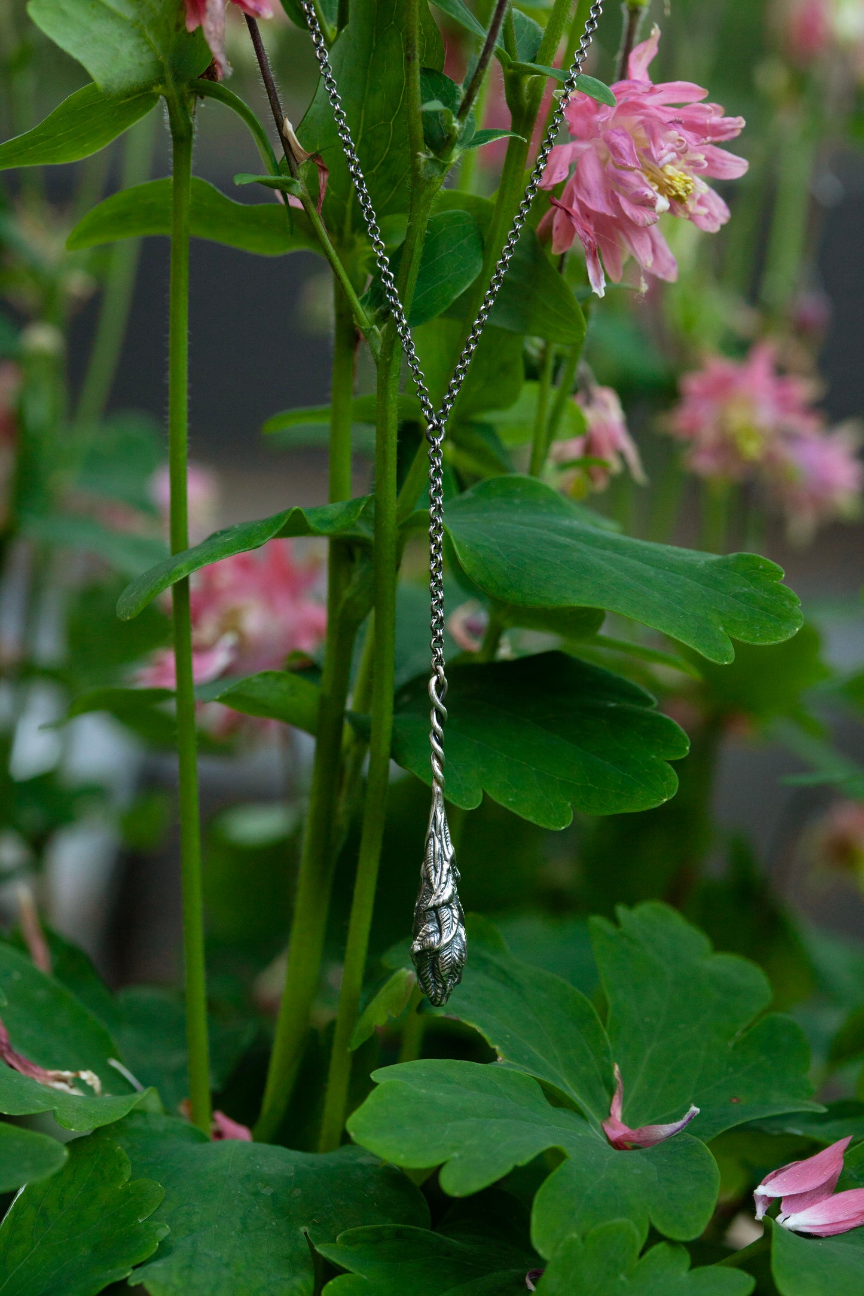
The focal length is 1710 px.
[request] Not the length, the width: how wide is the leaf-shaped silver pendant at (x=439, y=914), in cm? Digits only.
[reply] 0.7
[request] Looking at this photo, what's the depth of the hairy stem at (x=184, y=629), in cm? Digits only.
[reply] 27.8
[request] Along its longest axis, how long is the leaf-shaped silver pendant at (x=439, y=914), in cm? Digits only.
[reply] 3.3
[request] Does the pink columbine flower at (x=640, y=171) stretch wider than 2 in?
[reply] No.
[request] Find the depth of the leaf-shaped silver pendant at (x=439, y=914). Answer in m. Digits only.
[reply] 0.255
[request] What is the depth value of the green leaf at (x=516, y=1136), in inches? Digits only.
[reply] 9.2
